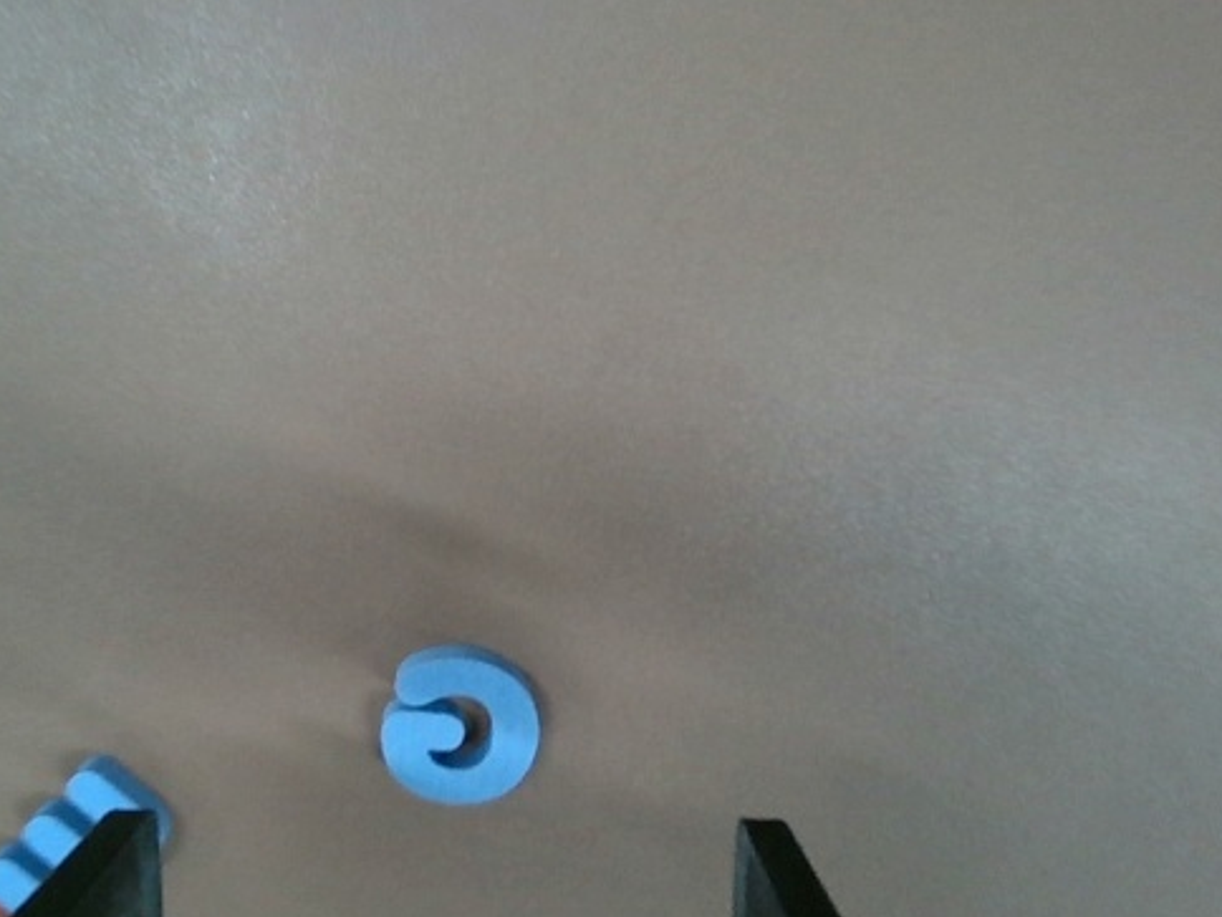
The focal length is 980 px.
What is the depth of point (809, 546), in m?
0.203
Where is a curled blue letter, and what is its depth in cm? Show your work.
Pixel: (460, 721)
Edge pixels: (382, 726), (541, 726)
Size in pixels = 541 - 382 = 159 px
Physical size ≈ 3.3 cm
Depth = focal length × physical size / size in pixels = 980 × 3.3 / 159 = 20.3 cm
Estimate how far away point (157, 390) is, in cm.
19.5
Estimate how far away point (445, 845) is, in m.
0.215
